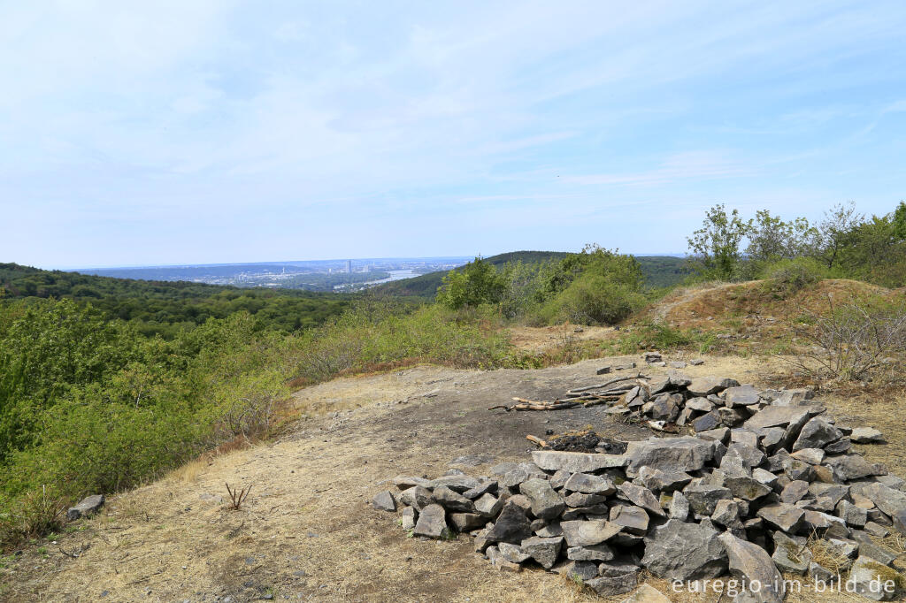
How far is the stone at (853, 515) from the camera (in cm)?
451.2
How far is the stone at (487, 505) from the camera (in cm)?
504.7
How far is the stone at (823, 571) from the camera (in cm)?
387.7
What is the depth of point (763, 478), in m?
4.957
